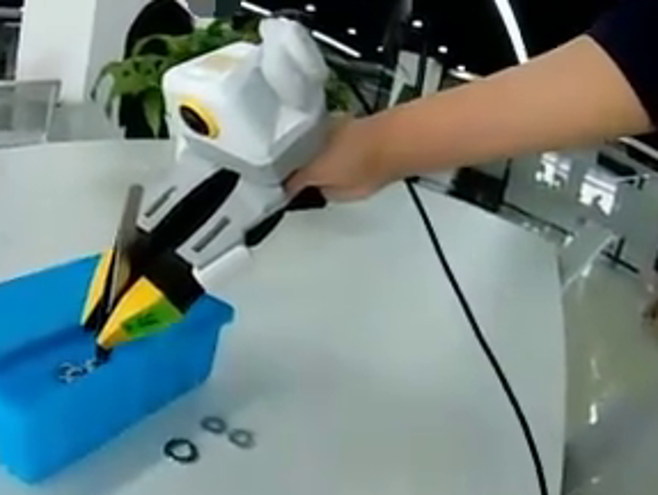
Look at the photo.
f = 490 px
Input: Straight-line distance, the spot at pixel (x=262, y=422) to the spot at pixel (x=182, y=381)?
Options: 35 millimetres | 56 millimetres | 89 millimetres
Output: 56 millimetres
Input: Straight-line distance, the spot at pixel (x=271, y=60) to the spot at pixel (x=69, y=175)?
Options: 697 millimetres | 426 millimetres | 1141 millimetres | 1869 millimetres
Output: 697 millimetres
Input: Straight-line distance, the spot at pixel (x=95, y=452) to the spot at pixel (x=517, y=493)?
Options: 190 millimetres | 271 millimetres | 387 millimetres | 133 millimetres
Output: 271 millimetres
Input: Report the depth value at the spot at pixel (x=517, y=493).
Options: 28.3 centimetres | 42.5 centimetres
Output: 28.3 centimetres
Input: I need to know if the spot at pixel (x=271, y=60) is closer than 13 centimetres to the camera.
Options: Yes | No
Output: No
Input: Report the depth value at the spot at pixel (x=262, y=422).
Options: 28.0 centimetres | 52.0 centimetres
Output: 28.0 centimetres
